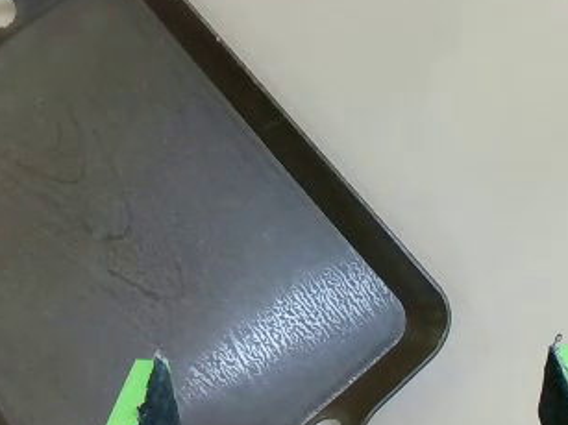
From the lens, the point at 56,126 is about 0.444m away.
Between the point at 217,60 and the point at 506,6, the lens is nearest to the point at 217,60.
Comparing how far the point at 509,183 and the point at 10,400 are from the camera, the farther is the point at 509,183.
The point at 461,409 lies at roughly 0.435m from the camera.
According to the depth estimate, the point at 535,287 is 0.472m from the camera.
